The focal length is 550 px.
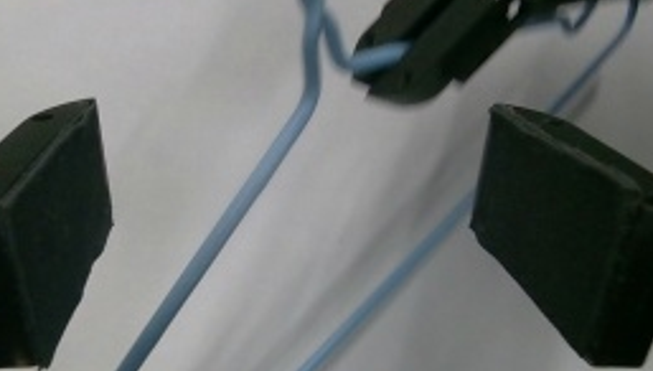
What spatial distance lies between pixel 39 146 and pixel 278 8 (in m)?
0.209

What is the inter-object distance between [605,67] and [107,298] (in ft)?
0.930

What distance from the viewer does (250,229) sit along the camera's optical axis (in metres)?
0.222

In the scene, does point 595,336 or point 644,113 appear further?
point 644,113

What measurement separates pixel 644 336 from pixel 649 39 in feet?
0.993

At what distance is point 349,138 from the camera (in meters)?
0.255

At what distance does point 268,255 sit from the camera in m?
0.220

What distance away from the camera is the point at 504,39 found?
6.14 inches

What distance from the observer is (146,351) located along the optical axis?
0.188 meters

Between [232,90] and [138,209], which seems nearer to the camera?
[138,209]

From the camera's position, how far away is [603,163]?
91 mm

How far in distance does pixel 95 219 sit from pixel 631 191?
0.090 meters

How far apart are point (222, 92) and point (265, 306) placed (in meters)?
0.098

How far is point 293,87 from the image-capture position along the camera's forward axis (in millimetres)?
258

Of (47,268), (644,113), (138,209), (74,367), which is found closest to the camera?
(47,268)

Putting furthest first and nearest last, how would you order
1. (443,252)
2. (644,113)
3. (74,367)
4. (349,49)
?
(644,113) > (349,49) > (443,252) > (74,367)

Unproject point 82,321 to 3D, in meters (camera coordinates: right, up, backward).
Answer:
(-0.088, -0.049, -0.190)

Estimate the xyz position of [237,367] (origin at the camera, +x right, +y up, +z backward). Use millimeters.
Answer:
(-33, -66, -198)

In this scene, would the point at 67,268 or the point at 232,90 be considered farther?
the point at 232,90

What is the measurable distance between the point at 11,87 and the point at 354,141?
0.495 feet

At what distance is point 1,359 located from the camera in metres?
0.078

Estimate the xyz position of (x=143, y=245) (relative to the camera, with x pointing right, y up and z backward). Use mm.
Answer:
(-71, -23, -208)

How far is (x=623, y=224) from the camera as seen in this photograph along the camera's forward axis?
0.276 feet
